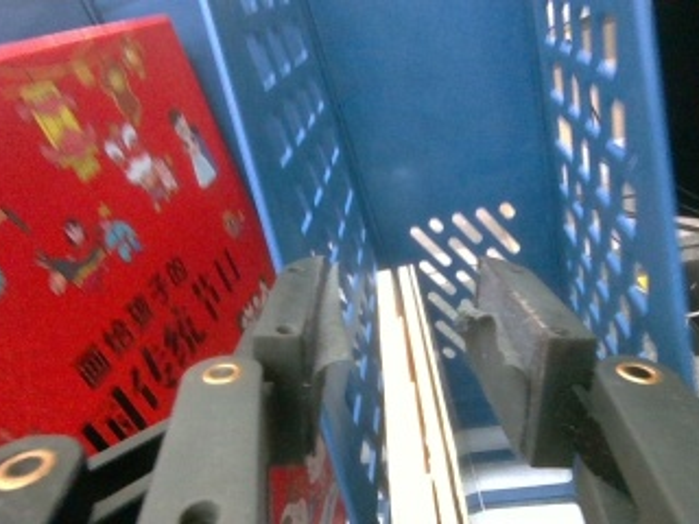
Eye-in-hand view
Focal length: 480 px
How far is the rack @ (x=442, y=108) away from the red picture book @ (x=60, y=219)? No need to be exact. about 6 in
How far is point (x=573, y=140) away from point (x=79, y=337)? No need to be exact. about 6 in
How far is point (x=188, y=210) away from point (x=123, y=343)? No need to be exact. about 2 in
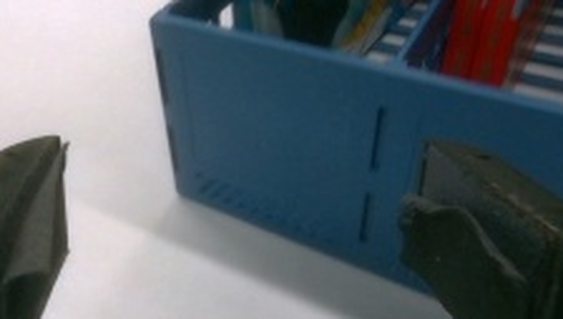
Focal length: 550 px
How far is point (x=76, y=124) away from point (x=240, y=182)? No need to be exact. about 5 in
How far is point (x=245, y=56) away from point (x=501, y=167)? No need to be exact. about 4 in
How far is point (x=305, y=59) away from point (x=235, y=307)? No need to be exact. about 4 in
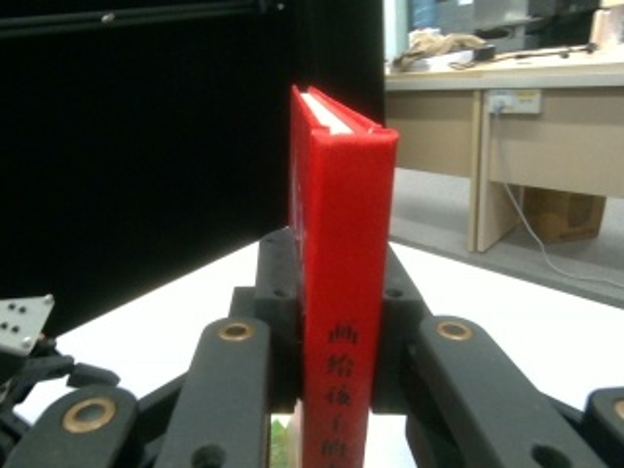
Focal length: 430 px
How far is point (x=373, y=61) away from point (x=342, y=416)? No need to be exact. about 59 in
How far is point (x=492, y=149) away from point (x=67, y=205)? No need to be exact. about 58 in
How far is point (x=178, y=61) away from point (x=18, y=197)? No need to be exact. about 24 in
